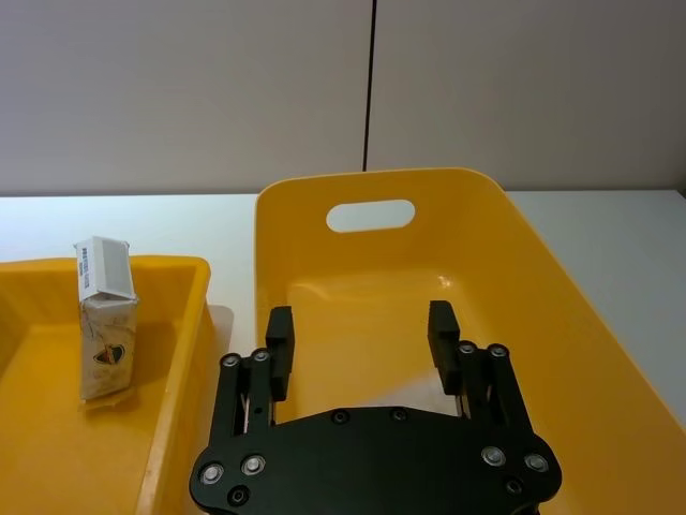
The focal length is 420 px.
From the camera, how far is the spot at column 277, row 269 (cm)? Approximately 39.2 centimeters.
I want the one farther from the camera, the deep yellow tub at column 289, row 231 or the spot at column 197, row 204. The spot at column 197, row 204, it's more distant.
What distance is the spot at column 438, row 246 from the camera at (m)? That's 0.428 meters.
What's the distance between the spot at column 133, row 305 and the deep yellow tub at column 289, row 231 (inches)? ~5.8 inches
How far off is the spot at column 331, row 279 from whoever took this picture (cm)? Roughly 43.0 centimeters from the viewpoint.
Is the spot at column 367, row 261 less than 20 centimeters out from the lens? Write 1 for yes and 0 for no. 0
